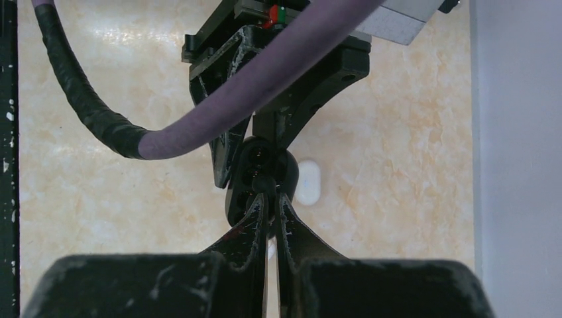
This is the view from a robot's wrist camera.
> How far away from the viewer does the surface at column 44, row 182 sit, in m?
0.37 m
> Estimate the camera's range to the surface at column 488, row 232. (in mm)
522 mm
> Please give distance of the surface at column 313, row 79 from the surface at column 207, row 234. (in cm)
32 cm
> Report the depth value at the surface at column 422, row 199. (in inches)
19 in
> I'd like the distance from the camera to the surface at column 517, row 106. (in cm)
47 cm
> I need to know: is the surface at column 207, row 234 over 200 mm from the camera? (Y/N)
Y
